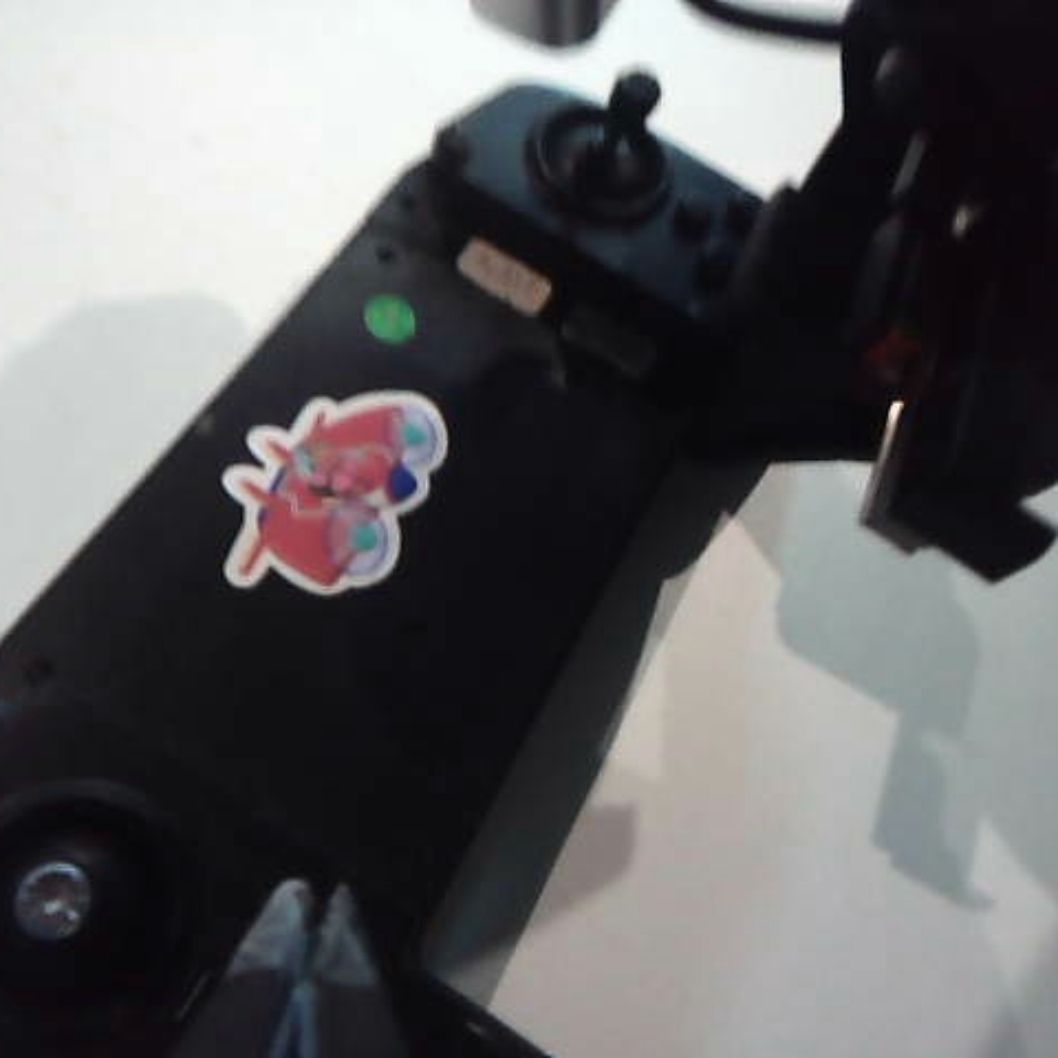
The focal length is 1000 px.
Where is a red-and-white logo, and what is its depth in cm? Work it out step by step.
Position in the image: (331, 492)
Edges: (232, 496), (429, 491)
Size in the image = √((429 − 232)² + (496 − 491)²) = 197 px
Real size ≈ 3.5 cm
Distance from the camera = focal length × real size / size in the image = 1000 × 3.5 / 197 = 17.8 cm
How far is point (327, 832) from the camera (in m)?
0.153
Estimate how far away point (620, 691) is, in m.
0.208
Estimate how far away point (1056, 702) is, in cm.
23.4
